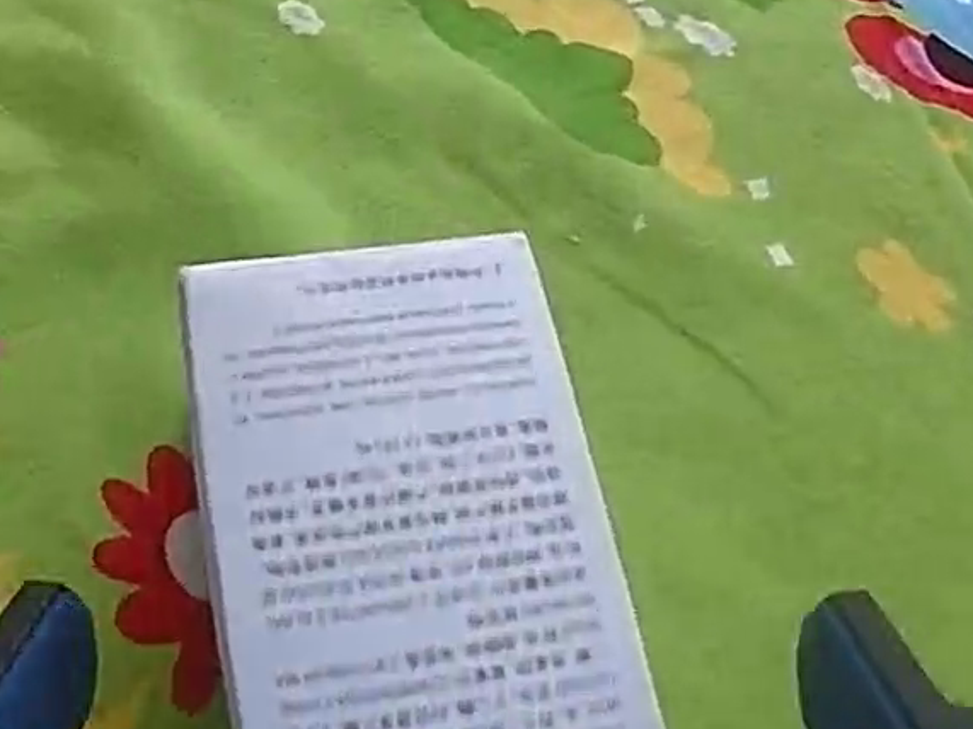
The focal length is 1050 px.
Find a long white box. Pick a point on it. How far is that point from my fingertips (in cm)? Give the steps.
Where the fingertips would meet: at (458, 596), depth ≈ 12.9 cm
Long white box: at (435, 614), depth ≈ 9.9 cm
Ahead = object depth − fingertip depth = 9.9 − 12.9 = -3.0 cm
Right of the fingertips ≈ -0.2 cm
Down from the fingertips ≈ -0.7 cm
Straight-line distance = √(ahead² + right² + down²) = √((-3.0)² + (-0.2)² + (-0.7)²) = 3.1 cm
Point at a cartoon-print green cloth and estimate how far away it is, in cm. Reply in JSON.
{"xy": [605, 307], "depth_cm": 16.2}
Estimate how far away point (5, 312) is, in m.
0.146
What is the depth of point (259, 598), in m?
0.098
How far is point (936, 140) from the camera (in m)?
0.194
